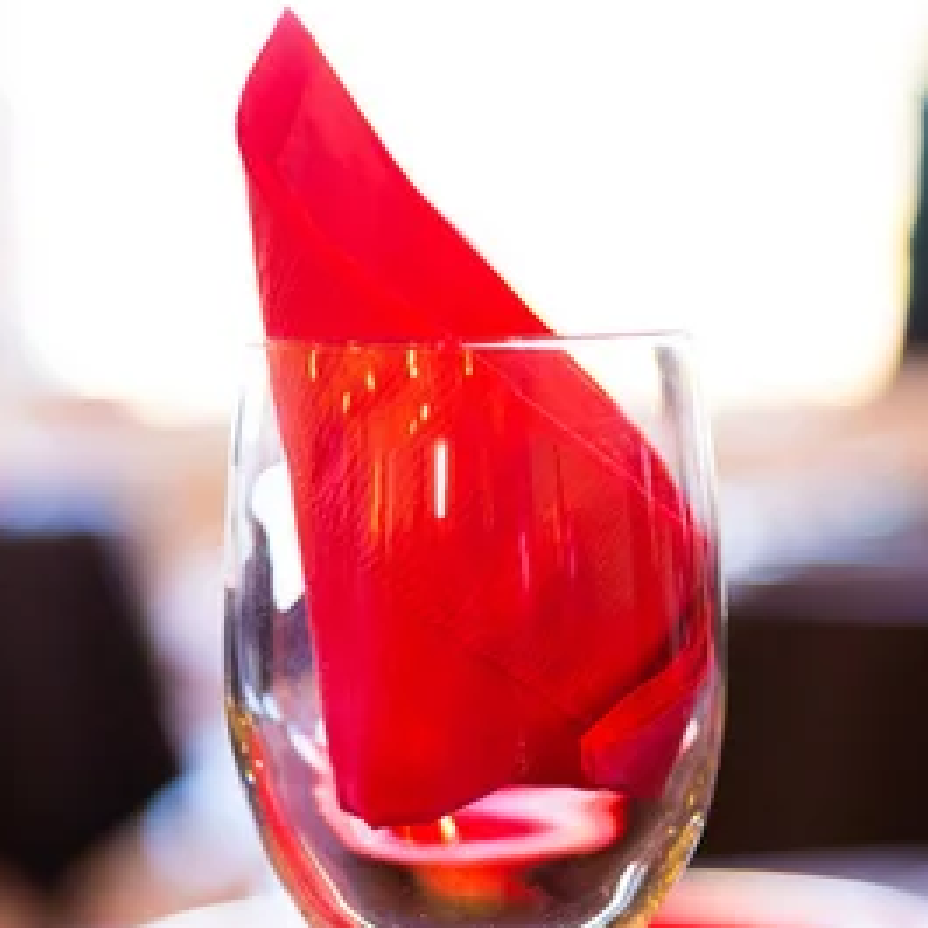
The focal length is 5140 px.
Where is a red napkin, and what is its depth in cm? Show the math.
Location: (456, 520)
Edges: (274, 29), (576, 786)
Size in pixels = √((576 − 274)² + (786 − 29)²) = 815 px
Actual size ≈ 11.9 cm
Depth = focal length × actual size / size in pixels = 5140 × 11.9 / 815 = 75.1 cm
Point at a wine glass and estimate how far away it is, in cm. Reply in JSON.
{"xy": [478, 821], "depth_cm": 75.6}
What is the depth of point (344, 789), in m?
0.76
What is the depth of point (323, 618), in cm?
75.9
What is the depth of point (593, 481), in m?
0.75
